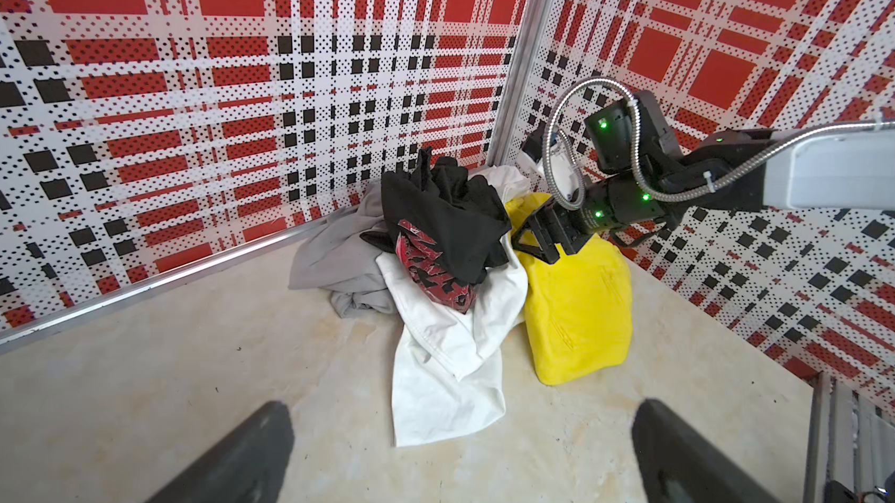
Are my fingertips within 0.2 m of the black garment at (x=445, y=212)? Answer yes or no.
No
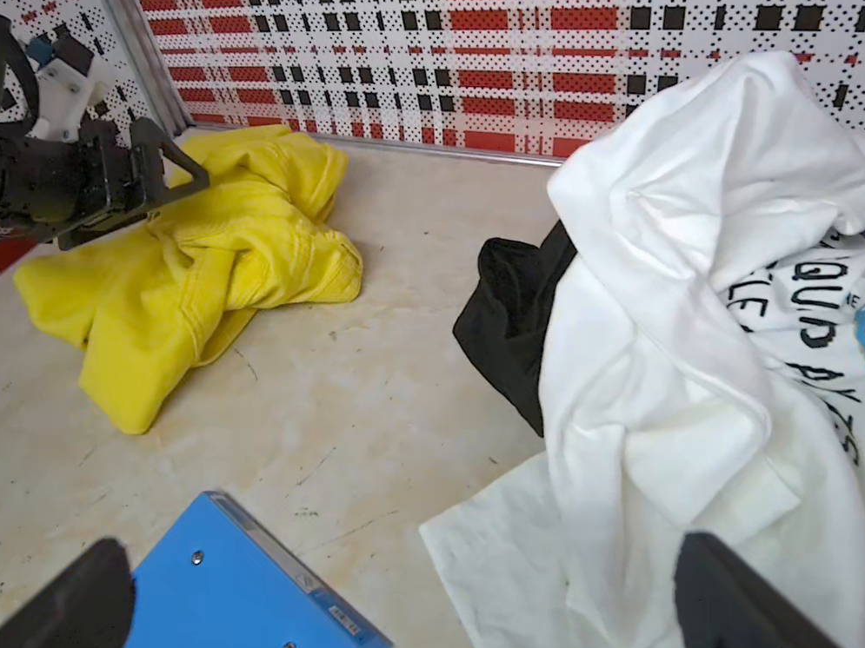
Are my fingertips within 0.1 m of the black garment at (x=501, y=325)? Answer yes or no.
No
